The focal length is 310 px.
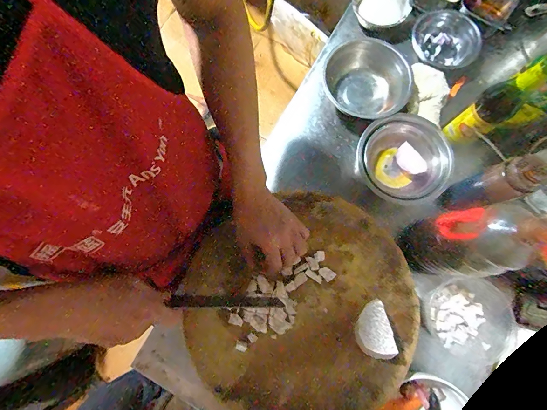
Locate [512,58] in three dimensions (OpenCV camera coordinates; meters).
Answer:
(0.572, -0.350, 0.732)

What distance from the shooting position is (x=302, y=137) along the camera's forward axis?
680 millimetres

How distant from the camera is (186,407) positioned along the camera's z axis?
1.329 metres

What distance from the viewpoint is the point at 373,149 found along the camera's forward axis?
2.263ft

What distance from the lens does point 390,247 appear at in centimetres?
54.1

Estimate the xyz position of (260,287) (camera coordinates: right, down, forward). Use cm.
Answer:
(-2.2, 13.8, 50.9)

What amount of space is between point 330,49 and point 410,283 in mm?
558

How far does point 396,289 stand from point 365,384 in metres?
0.159

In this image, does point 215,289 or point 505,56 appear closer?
point 215,289

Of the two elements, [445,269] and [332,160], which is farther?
[332,160]

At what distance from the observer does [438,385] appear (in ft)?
1.813

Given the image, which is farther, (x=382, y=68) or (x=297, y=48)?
(x=297, y=48)

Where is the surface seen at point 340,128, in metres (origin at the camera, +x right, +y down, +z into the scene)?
(0.150, -0.171, 0.681)

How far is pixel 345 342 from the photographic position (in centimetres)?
51.2

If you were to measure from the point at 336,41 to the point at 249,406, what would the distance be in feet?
2.563

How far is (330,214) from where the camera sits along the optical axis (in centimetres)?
55.0

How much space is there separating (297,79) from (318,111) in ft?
3.692

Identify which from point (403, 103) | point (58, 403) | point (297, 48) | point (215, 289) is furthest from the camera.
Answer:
point (297, 48)

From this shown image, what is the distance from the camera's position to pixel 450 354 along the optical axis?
585 mm

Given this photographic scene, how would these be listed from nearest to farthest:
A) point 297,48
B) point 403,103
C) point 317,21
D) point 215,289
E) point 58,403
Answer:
point 215,289, point 403,103, point 58,403, point 317,21, point 297,48

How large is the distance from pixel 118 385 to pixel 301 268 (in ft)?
4.318

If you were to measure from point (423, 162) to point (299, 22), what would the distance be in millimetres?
1221

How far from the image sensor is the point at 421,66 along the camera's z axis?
2.223 ft
